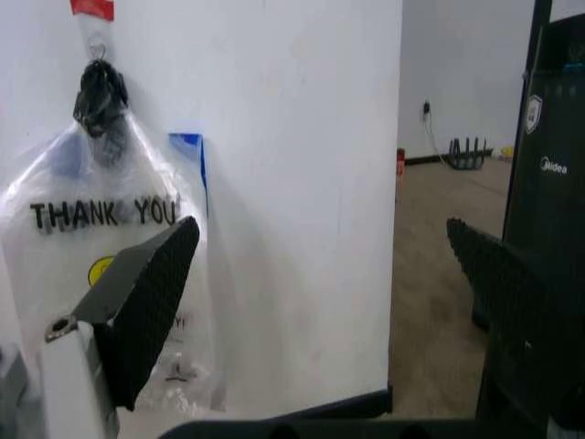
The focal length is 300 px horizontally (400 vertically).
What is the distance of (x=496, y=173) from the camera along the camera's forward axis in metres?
2.248

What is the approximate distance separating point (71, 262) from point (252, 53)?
390mm

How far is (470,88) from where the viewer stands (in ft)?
8.387

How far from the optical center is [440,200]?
1.872m

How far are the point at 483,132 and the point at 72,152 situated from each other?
9.523 ft

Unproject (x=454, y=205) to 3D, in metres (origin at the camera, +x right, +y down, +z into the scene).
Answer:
(1.004, -0.085, 1.790)

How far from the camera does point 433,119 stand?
2570 millimetres

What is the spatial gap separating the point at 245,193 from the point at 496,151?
278.2 cm

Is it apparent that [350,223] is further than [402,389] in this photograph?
No

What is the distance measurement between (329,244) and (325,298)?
8.8 cm

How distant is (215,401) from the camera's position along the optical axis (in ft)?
1.561

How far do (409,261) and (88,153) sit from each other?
3.945 ft

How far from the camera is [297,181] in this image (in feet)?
1.793

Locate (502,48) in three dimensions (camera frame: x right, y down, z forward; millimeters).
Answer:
(1871, -1160, 2569)

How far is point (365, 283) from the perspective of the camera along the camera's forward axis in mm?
622

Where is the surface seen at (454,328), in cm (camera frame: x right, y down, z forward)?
(52.2, 24.8, 93.0)

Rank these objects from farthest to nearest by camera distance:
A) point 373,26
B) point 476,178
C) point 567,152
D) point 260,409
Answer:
point 476,178
point 260,409
point 373,26
point 567,152

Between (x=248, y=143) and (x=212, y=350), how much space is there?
26.5 cm

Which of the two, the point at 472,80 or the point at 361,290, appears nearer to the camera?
the point at 361,290

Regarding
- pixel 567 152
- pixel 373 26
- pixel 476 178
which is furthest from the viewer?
pixel 476 178

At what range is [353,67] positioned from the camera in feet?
1.705

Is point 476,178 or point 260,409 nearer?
point 260,409

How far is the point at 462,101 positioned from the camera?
2563 mm
